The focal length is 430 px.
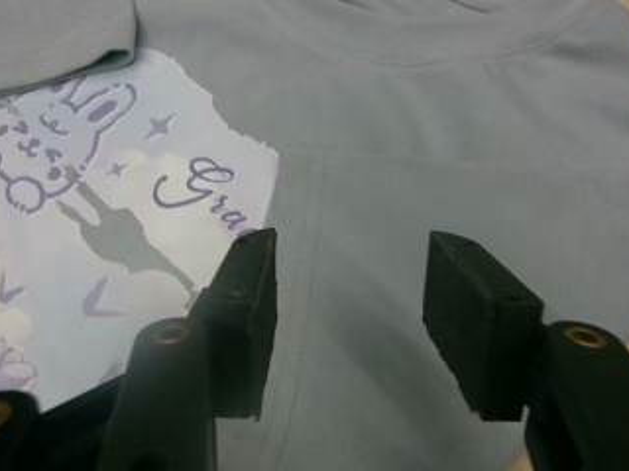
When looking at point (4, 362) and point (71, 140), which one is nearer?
point (4, 362)

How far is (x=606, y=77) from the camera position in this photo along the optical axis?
0.564ft

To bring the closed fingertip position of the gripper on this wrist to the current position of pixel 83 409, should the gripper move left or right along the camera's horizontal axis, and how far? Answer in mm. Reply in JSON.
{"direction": "left", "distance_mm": 44}

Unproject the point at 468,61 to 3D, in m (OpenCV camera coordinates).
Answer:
(0.065, -0.074, 0.180)

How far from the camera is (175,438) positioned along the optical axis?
0.050 metres

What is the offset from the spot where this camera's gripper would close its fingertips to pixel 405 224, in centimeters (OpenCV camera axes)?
(2.5, -1.0, 4.7)

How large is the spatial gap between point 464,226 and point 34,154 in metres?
0.181

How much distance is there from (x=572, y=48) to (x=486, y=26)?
0.036 meters

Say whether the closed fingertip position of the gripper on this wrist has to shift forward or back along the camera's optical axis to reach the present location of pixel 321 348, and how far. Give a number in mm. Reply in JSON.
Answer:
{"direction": "forward", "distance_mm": 35}

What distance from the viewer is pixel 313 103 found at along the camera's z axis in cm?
18.0

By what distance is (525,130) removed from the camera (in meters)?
0.168

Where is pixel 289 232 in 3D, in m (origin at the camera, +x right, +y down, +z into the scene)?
(-0.009, -0.001, 0.162)

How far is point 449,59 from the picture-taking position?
18.1 cm

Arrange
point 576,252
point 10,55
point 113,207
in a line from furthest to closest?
point 10,55
point 113,207
point 576,252

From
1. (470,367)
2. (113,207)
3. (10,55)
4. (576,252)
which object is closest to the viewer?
(470,367)

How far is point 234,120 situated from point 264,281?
0.373ft

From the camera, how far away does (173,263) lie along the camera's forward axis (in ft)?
0.532

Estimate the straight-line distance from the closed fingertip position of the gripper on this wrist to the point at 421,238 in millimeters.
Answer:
55

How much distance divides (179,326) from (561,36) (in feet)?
0.639

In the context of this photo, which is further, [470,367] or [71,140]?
[71,140]

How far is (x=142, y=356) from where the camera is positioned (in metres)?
0.064

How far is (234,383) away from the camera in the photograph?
75mm

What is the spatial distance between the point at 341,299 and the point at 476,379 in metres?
0.078

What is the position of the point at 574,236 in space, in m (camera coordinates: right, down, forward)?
(0.094, 0.000, 0.153)

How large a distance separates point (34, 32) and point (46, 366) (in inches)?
6.21

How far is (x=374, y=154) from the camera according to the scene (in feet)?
0.557
